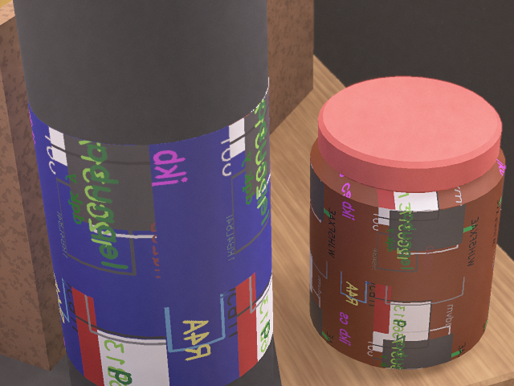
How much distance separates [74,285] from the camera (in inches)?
16.56

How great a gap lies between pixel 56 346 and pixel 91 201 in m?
0.142

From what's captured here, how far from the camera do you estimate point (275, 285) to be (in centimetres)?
56.1

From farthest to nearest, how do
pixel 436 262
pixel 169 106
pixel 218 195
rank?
1. pixel 436 262
2. pixel 218 195
3. pixel 169 106

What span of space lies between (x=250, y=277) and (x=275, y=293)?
130 millimetres

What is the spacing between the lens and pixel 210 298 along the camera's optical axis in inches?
16.35

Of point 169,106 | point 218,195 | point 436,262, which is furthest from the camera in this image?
point 436,262

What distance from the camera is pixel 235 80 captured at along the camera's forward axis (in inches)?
14.83

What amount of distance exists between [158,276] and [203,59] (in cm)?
8.6

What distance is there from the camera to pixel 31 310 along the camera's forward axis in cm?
49.3

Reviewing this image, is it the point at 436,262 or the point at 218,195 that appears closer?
the point at 218,195

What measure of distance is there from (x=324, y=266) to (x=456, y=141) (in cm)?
8.3

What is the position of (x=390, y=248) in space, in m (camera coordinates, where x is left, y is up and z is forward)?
(-0.055, -0.023, 0.463)

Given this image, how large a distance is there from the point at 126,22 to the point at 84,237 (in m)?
0.090

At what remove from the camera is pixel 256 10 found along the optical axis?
37.6 centimetres

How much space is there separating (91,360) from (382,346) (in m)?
0.132

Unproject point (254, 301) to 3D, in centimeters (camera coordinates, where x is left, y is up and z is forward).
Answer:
(0.1, -4.2, 43.5)

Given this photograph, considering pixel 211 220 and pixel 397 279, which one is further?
pixel 397 279

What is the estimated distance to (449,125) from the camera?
1.538 feet

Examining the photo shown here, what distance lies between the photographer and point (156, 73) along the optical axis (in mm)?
359

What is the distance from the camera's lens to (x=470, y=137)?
0.460 meters

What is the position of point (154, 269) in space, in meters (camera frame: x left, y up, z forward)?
(0.037, -0.028, 0.401)
